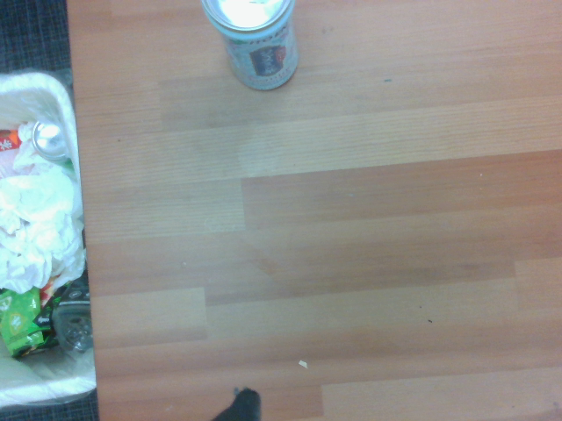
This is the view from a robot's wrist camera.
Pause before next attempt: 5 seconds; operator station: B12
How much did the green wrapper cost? Can't tell from the photo
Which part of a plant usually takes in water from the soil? The roots
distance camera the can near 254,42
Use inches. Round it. 12 in from the camera.
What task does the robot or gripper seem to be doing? Clearing a table, likely throwing away trash
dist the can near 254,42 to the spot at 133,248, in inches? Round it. Estimated: 8 in.
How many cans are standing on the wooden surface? There is one can standing on the wooden surface.
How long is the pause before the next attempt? The pause before the next attempt is 5 seconds.
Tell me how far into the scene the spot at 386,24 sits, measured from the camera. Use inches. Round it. About 17 in.
